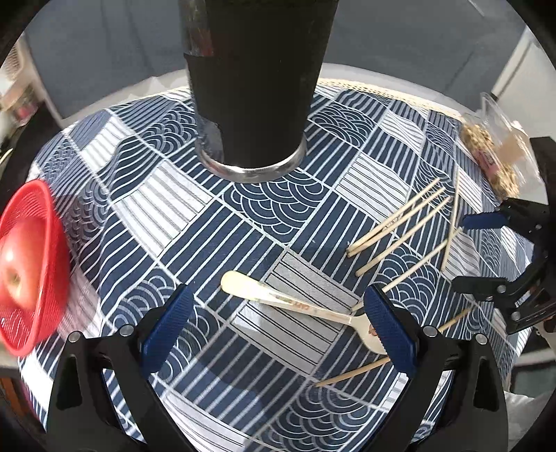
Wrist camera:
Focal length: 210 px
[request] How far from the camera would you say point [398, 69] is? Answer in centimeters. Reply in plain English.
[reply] Seen from the camera, point [398, 69] lies at a depth of 32.0 centimeters.
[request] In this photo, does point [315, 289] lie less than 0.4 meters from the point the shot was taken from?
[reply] yep
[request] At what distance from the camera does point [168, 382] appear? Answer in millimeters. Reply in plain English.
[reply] Point [168, 382] appears at a camera distance of 119 millimeters.
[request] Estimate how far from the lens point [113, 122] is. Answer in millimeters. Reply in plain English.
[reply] The z-distance from the camera to point [113, 122] is 212 millimeters.
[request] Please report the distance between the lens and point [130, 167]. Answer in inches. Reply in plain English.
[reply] Looking through the camera, point [130, 167] is about 7.4 inches away.
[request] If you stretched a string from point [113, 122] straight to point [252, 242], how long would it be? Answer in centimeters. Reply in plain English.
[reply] The direct distance between point [113, 122] and point [252, 242] works out to 27.3 centimeters.
